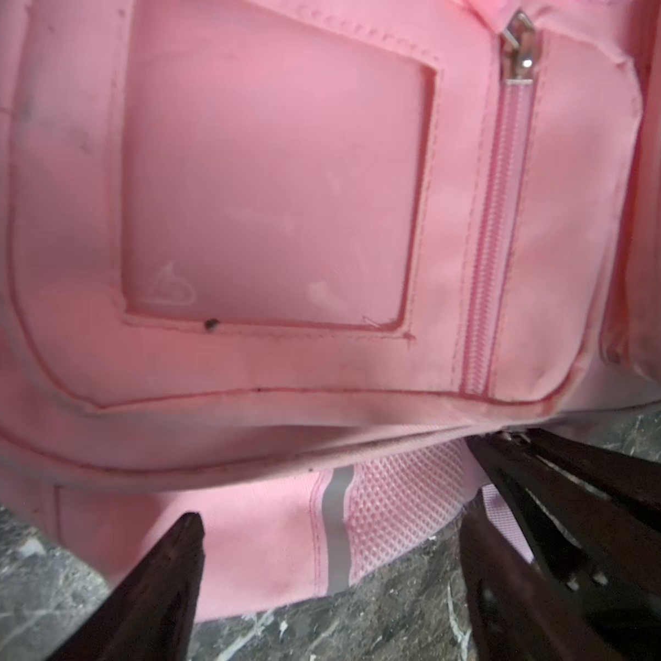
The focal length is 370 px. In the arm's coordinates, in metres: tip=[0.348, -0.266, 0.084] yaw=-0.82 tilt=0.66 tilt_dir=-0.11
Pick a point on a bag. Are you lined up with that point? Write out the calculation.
Bag: at (226, 251)
Spot straight below the gripper: (269, 475)
Offset right in the image ≈ -0.021 m
Offset up in the image ≈ 0.066 m
Image right, in the arm's axes = (cos(yaw), sin(yaw)) = (cos(-0.82), sin(-0.82)) = (0.682, -0.731)
Image up, in the arm's axes = (-sin(yaw), cos(yaw)) = (0.731, 0.682)
Move = offset right × image right + offset up × image up = -0.021 × (0.682, -0.731) + 0.066 × (0.731, 0.682) = (0.034, 0.060) m
New position = tip + move = (0.348, -0.266) + (0.034, 0.060) = (0.382, -0.206) m
Distance to move = √(0.034² + 0.060²) = 0.069 m
Lined up (within 0.02 m)? 0.069 ≥ 0.02, so no
